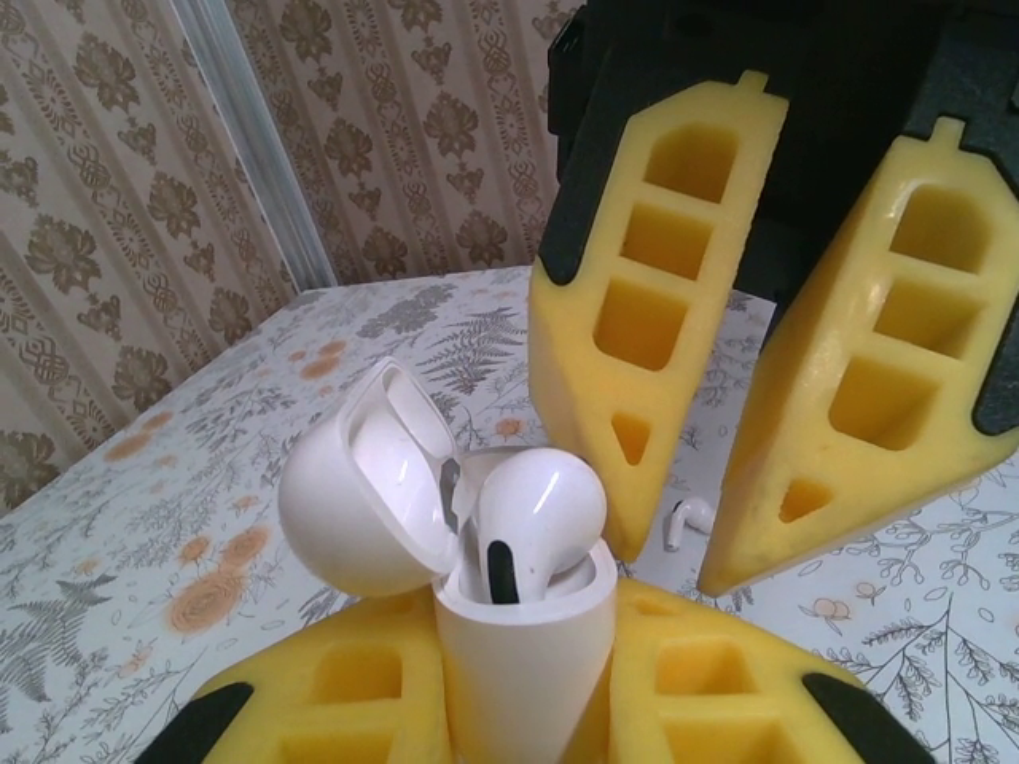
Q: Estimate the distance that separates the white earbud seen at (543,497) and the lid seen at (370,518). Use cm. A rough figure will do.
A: 2 cm.
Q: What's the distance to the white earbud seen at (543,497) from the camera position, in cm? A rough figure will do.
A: 7 cm.
